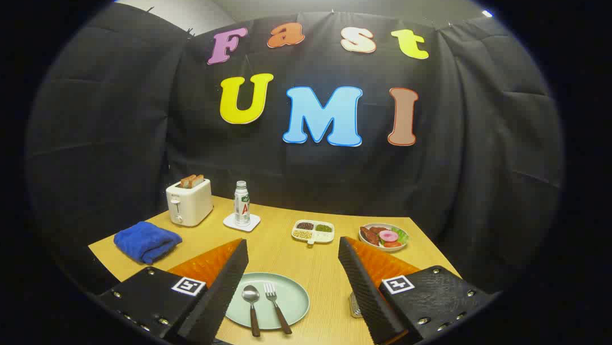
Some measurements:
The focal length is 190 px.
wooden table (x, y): (286,257)
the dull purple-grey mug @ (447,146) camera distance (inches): Dull purple-grey mug not found.
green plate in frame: Yes.
